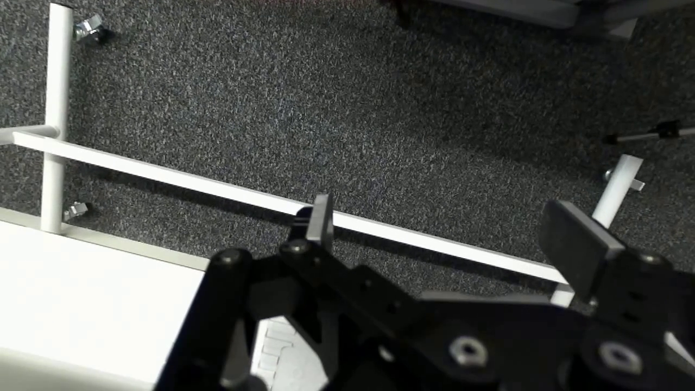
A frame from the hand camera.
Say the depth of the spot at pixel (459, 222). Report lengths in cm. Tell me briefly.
Maybe 97.1 cm.
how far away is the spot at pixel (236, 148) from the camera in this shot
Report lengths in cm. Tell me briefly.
Roughly 95.8 cm from the viewpoint.
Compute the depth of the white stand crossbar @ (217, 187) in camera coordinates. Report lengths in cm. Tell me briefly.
Its depth is about 76.8 cm.
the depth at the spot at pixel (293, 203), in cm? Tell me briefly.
Around 76.5 cm.
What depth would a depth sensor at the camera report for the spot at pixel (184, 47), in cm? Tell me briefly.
Depth: 89.3 cm.
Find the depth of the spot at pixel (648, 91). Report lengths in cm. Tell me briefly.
Around 88.9 cm.
